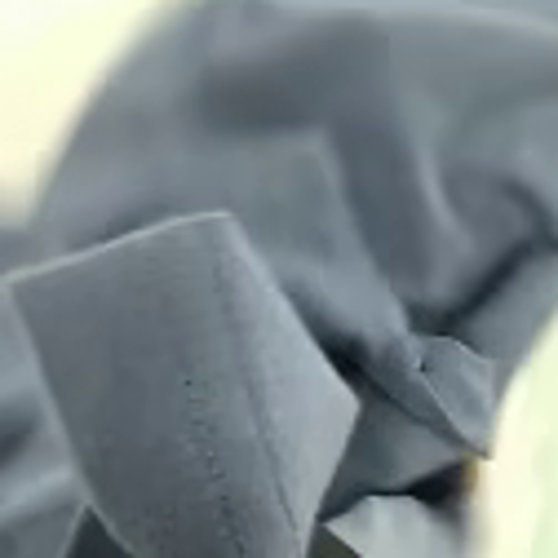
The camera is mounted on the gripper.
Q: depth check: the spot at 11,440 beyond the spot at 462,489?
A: no
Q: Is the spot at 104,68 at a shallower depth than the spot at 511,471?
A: yes
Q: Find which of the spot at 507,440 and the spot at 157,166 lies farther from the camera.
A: the spot at 507,440
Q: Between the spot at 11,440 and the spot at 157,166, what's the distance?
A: 0.106 meters
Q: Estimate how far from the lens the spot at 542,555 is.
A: 0.468 meters
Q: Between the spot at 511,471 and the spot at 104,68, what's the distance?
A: 0.245 meters
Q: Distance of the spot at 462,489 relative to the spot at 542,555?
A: 0.059 meters
